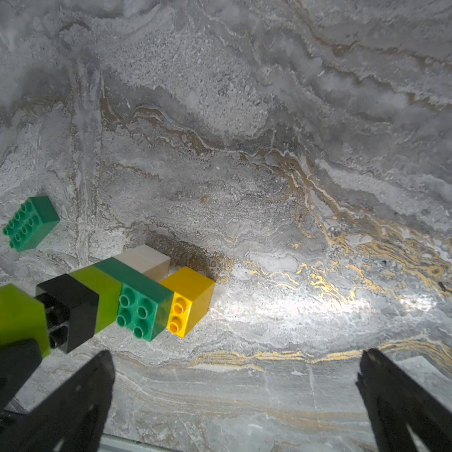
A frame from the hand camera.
the yellow brick at pixel column 193, row 287 horizontal side vs hand - left
the lime brick at pixel column 5, row 317 offset from the jaw tips along pointing direction - 33mm
remaining stroke from the fingertips to the yellow brick at pixel column 193, row 287 - 96mm
